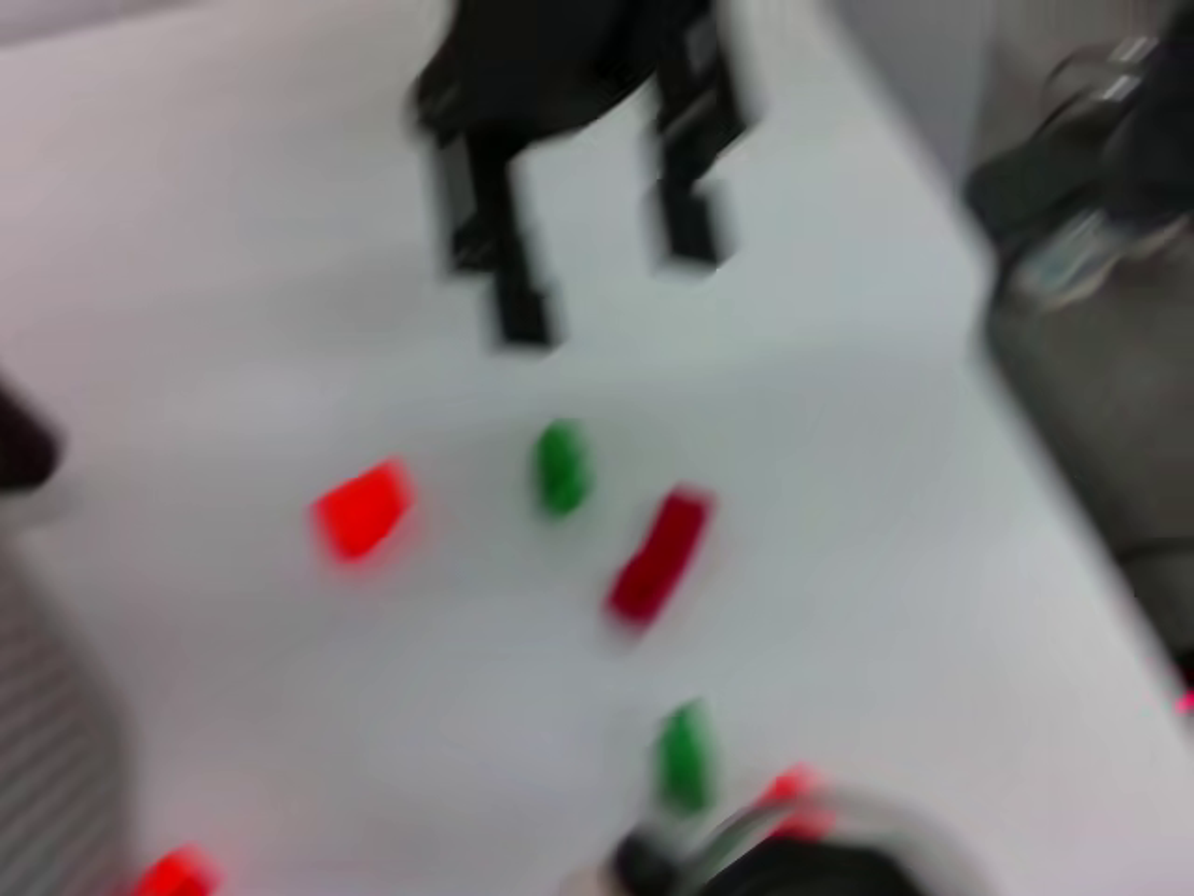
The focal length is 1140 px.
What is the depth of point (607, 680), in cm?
35.0
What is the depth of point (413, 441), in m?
0.426
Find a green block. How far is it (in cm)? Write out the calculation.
Location: (685, 788)
Edges: (657, 760), (711, 757)
Span in the image = sqrt((711 - 657)**2 + (760 - 757)**2) = 54 px
Real span ~ 1.5 cm
Distance = focal length * real span / span in the image = 1140 * 1.5 / 54 = 31.7 cm
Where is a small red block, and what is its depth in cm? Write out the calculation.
Location: (362, 512)
Edges: (326, 537), (409, 487)
Span in the image = sqrt((409 - 326)**2 + (537 - 487)**2) = 97 px
Real span ~ 3.5 cm
Distance = focal length * real span / span in the image = 1140 * 3.5 / 97 = 41.1 cm
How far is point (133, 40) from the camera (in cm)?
66.0
